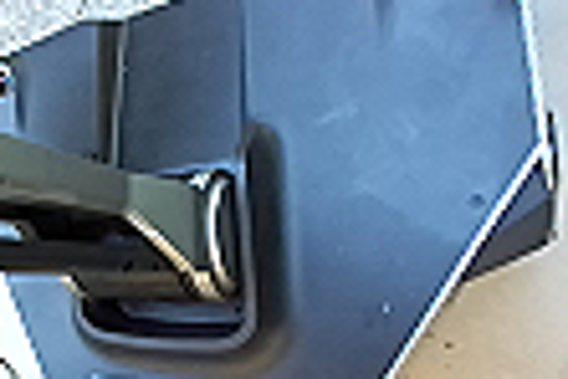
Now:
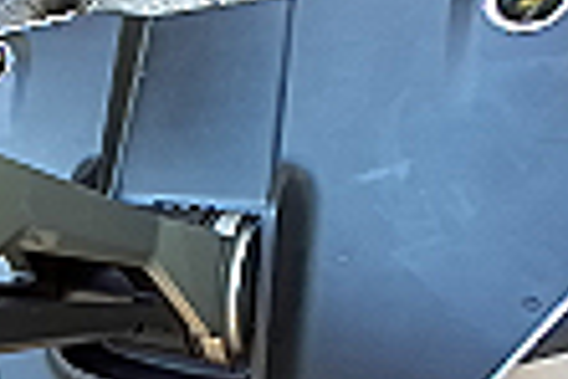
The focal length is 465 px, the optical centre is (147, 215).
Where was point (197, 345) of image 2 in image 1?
[191, 286]
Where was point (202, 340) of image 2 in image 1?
[193, 279]
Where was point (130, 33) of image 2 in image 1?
[108, 36]
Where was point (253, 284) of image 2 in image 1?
[235, 228]
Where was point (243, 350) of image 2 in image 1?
[234, 287]
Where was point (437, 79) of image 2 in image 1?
[370, 25]
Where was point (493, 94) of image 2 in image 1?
[419, 29]
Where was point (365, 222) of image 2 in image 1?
[327, 160]
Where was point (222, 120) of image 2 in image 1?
[197, 96]
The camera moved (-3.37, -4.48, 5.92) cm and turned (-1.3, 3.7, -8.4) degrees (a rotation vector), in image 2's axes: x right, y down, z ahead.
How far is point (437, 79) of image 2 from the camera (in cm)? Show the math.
Same point in image 1: (370, 25)
Lens distortion: small
Corrected for the turn = (370, 25) rotated by (1.3, -3.7, 8.4) degrees = (361, 50)
Parallax in x = 361 - 437 = -76 px
Pixels from centre = 361 - 147 = 214 px
Depth = (focal length × move right - pixels from centre × move ahead) / parallax = (465 × (-3.37) - 214 × 5.92) / (-76) = (-1567.05 - 1266.88) / (-76) = -2833.93 / (-76) = 37.3 cm
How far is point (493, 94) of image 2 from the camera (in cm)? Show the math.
Same point in image 1: (419, 29)
Lens distortion: small
Corrected for the turn = (419, 29) rotated by (1.3, -3.7, 8.4) degrees = (406, 62)
Parallax in x = 406 - 493 = -87 px
Pixels from centre = 406 - 147 = 259 px
Depth = (focal length × move right - pixels from centre × move ahead) / parallax = (465 × (-3.37) - 259 × 5.92) / (-87) = (-1567.05 - 1533.28) / (-87) = -3100.33 / (-87) = 35.6 cm
